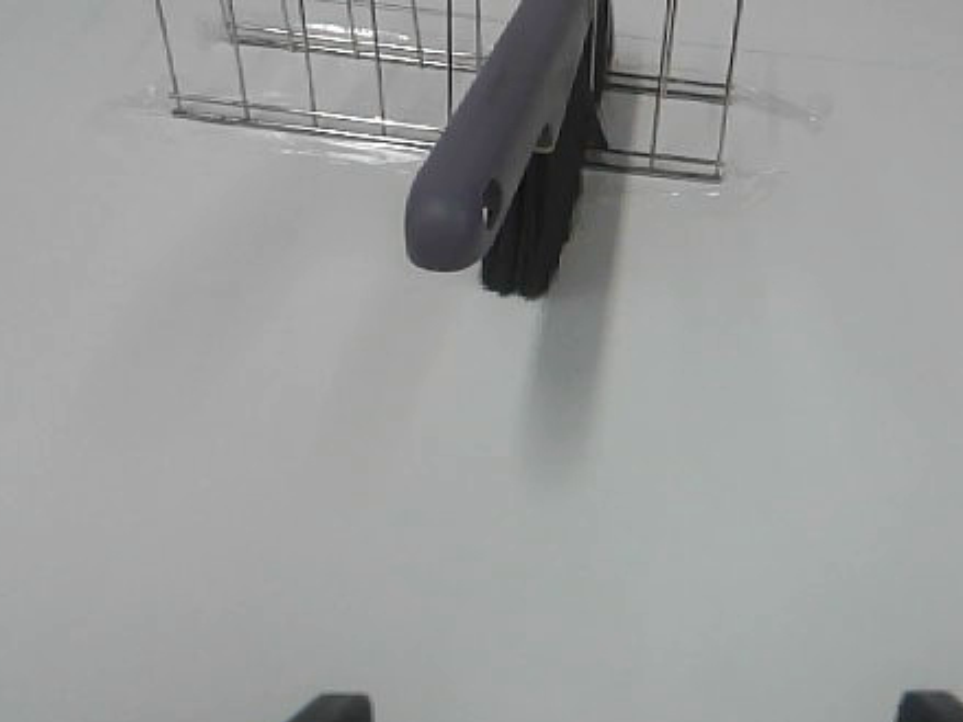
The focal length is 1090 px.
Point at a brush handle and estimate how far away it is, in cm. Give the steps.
Position in the image: (507, 119)
Endpoints: (458, 105), (531, 150)
Size in the image = √((531 − 458)² + (150 − 105)²) = 86 px
Actual size ≈ 3.2 cm
Depth = focal length × actual size ÷ size in the image = 1090 × 3.2 ÷ 86 = 40.6 cm
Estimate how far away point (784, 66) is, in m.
0.68
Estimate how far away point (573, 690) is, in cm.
39.3
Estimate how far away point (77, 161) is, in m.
0.56
